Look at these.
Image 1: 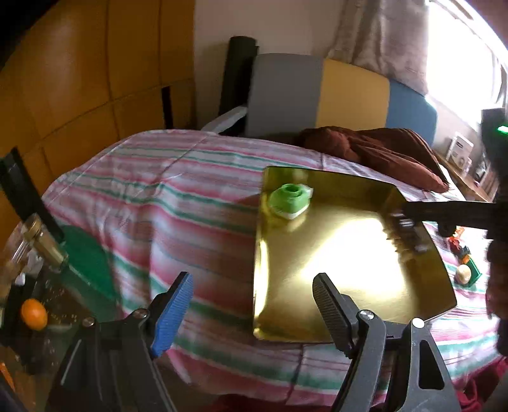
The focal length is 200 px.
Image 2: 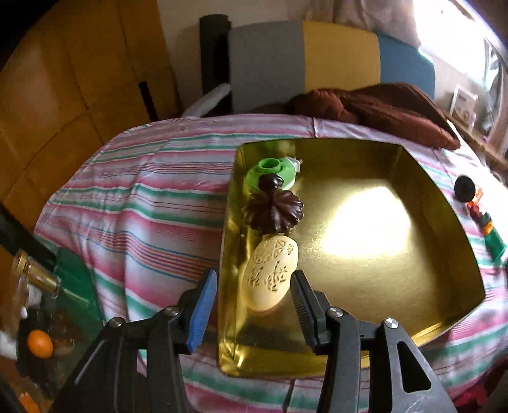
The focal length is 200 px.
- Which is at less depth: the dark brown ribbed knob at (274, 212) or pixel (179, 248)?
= dark brown ribbed knob at (274, 212)
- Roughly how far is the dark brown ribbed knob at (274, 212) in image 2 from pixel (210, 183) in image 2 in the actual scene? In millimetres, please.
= 152
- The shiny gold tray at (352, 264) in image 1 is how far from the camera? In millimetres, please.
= 249
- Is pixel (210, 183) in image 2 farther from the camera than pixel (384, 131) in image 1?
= No
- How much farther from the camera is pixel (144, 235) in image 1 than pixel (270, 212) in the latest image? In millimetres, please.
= 77
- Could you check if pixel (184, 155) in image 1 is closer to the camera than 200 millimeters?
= No
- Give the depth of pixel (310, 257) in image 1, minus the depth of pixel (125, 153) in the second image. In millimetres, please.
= -187
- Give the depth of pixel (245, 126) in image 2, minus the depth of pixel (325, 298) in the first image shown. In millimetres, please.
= 323
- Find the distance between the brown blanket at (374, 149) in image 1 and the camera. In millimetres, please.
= 465
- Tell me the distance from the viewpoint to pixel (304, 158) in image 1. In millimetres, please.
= 462
